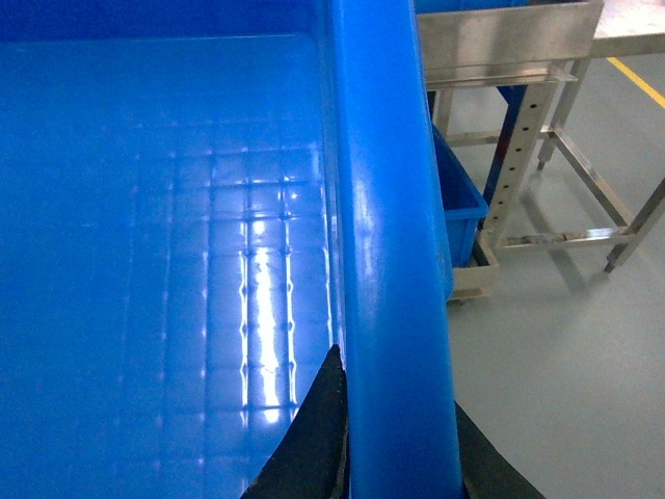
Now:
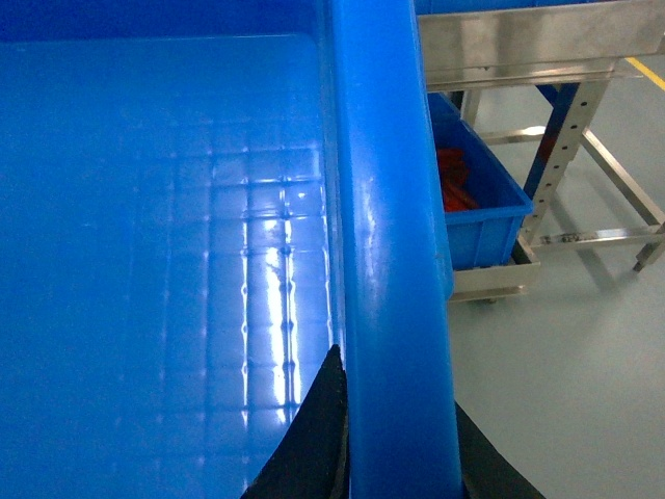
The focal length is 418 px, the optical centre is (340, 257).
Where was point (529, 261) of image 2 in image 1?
[487, 263]
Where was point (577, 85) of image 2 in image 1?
[524, 88]
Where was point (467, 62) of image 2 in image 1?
hidden
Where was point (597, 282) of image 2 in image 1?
[569, 282]
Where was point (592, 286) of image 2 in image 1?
[563, 287]
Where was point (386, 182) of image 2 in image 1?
moved
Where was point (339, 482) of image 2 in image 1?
on the gripper
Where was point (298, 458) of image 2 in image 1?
on the gripper
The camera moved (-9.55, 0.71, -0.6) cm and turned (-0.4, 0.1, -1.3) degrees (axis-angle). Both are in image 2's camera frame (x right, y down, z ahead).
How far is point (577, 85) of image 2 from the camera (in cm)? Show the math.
Match in image 1: (524, 88)
Lens distortion: small
With the camera's turn undone = (524, 88) rotated by (0.4, -0.1, 1.3) degrees = (527, 89)
Parallax in x = 527 - 577 = -50 px
Pixels from centre = 527 - 340 = 187 px
Depth = (focal length × move right - pixels from centre × move ahead) / parallax = (418 × (-9.55) - 187 × (-0.6)) / (-50) = (-3991.9 - (-112.2)) / (-50) = -3879.7 / (-50) = 77.6 cm
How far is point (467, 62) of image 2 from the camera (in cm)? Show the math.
Match in image 1: hidden, so can't triangulate
Depth ≈ 55.5 cm
